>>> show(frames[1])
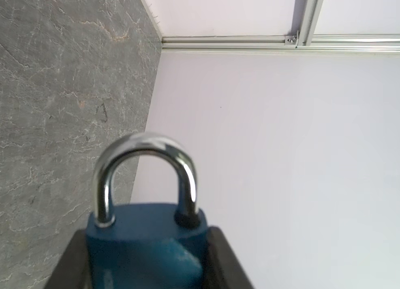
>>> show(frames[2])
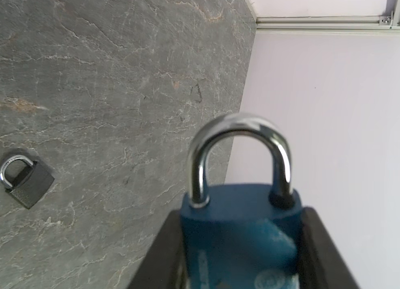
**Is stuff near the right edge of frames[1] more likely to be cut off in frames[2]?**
Yes.

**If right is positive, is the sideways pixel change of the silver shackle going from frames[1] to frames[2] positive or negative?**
Positive.

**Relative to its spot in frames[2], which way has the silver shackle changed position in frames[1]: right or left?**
Left.

